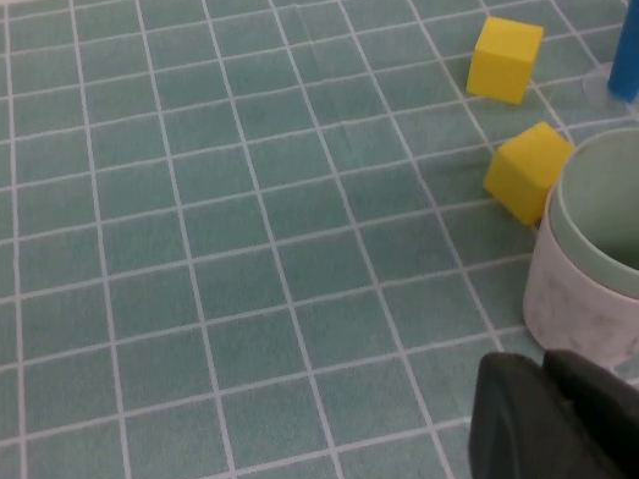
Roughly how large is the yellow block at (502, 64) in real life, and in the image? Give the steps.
Real size ≈ 5.0 cm
Edge pixels: (494, 97), (514, 20)
Size in pixels = sqrt((514 - 494)^2 + (97 - 20)^2) = 80 px
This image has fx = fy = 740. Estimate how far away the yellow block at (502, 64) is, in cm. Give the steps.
Distance from the camera = focal length * real size / size in pixels = 740 * 5.0 / 80 = 46.2 cm
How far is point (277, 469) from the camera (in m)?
0.356
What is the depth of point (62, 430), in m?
0.374
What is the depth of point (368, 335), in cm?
39.6
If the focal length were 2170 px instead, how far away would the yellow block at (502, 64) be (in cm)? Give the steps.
Distance from the camera = focal length * real size / size in pixels = 2170 * 5.0 / 80 = 135.6 cm
